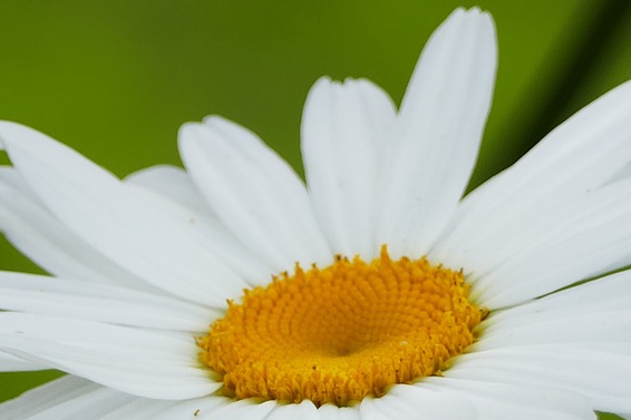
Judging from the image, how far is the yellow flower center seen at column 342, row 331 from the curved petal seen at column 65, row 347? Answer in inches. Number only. 1.0
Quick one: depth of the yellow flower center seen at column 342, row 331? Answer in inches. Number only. 6.1
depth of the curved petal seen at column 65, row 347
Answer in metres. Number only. 0.137
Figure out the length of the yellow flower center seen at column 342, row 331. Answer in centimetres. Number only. 2.1
